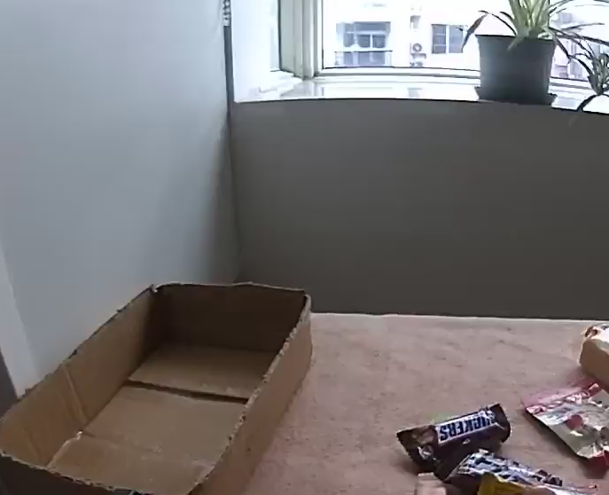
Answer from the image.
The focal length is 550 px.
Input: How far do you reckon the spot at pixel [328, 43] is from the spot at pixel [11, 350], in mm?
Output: 1500 millimeters
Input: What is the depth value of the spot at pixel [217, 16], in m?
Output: 0.866 meters
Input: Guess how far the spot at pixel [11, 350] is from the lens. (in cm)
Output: 38.0 centimeters
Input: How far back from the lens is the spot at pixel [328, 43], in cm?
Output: 166.2 centimeters
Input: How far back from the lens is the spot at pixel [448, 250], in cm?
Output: 98.1 centimeters
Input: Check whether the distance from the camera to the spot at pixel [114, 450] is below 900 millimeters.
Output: yep
